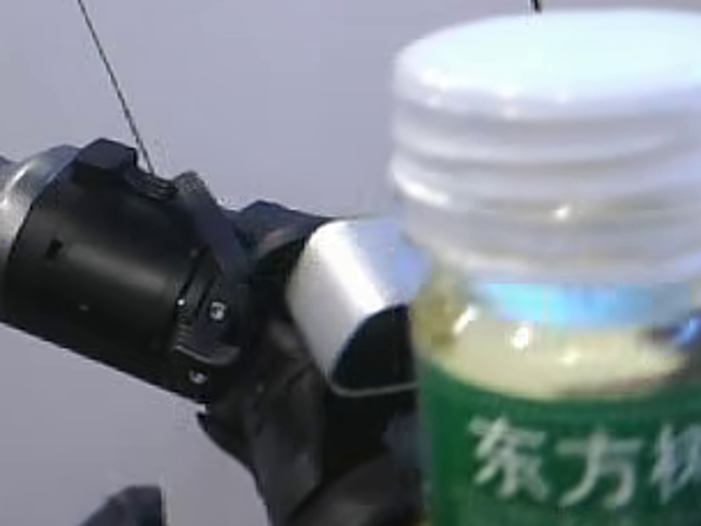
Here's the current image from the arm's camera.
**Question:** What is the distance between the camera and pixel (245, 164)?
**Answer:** 45.1 inches.

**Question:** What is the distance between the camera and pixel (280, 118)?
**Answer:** 44.6 inches.

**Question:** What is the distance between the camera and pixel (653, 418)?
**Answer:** 4.1 inches.

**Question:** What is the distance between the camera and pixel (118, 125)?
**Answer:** 44.2 inches.

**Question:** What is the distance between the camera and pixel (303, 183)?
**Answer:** 45.5 inches.

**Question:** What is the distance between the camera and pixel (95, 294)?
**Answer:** 14.8 inches.

